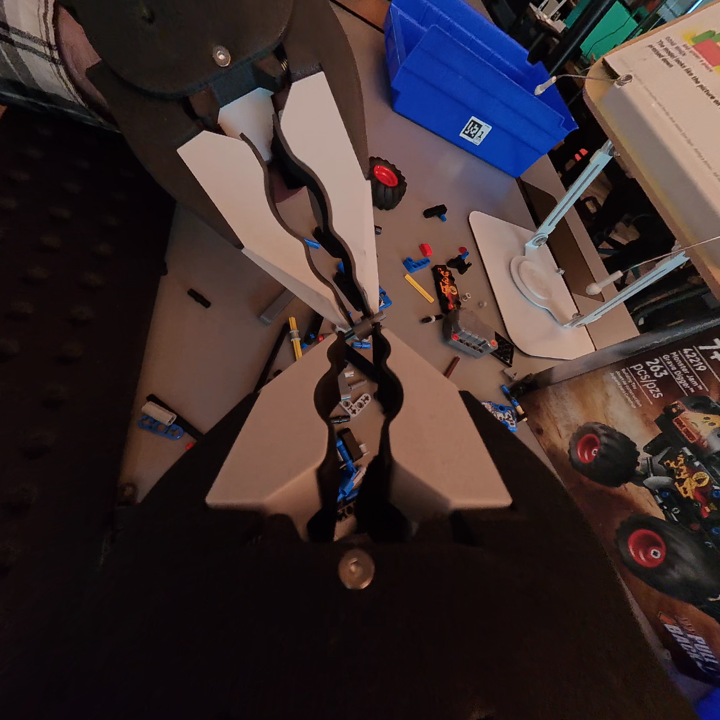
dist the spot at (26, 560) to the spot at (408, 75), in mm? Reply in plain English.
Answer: Straight-line distance, the spot at (26, 560) to the spot at (408, 75): 577 millimeters.
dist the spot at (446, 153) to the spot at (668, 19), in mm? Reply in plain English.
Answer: Straight-line distance, the spot at (446, 153) to the spot at (668, 19): 4866 millimeters.
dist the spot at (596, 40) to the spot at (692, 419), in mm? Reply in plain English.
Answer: Straight-line distance, the spot at (596, 40) to the spot at (692, 419): 3057 millimeters.
